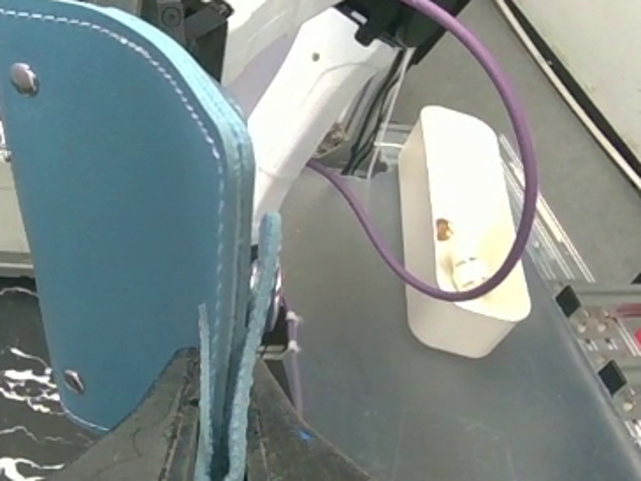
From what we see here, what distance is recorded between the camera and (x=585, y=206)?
8.552ft

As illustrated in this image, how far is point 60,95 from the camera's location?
129 mm

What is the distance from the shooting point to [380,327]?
0.824 m

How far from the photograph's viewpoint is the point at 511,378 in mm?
839

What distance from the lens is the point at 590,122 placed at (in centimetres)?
301.1

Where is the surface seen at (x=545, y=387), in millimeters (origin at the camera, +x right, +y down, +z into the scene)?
(240, 160, 847)

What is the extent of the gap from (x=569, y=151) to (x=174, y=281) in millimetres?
2860

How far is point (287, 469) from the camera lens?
0.086 metres

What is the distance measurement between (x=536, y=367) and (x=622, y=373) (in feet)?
0.309

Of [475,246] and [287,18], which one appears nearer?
[287,18]

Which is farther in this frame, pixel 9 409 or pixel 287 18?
pixel 9 409

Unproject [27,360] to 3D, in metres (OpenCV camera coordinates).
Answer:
(-0.261, 0.107, 0.646)

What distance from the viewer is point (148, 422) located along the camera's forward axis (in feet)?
0.330

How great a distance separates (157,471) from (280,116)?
0.519 meters

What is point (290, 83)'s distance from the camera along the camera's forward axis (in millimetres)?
586

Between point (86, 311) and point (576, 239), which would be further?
point (576, 239)

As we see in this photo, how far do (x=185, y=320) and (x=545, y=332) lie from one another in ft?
2.707

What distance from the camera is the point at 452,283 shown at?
2.574 ft

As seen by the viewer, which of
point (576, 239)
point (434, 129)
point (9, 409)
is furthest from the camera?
point (576, 239)

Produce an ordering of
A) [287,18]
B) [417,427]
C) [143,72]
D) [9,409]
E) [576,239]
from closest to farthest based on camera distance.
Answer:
[143,72] → [287,18] → [9,409] → [417,427] → [576,239]

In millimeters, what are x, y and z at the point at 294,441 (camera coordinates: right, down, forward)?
(-3, 25, 95)

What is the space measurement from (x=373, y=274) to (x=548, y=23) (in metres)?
2.766

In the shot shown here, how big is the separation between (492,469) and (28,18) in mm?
705
